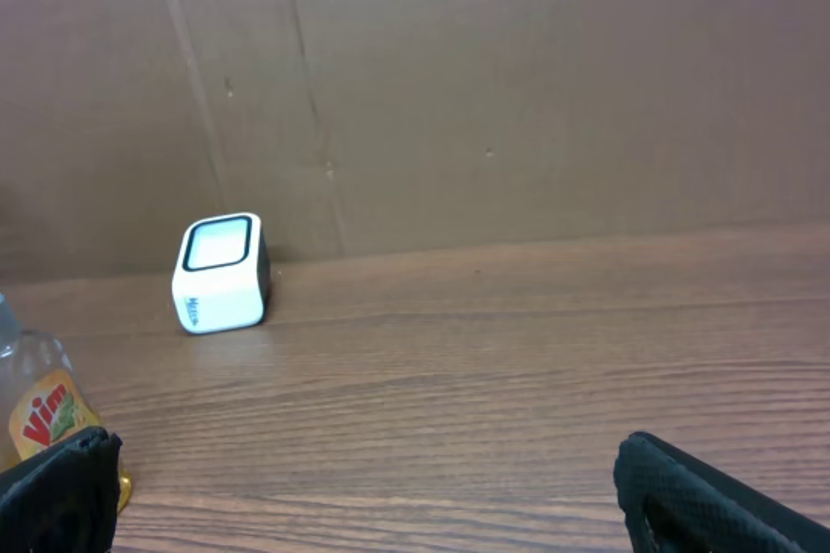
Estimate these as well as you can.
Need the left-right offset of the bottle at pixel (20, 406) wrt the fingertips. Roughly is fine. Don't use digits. Twenty centimetres to the left.
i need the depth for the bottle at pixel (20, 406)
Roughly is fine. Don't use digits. Twenty-seven centimetres.
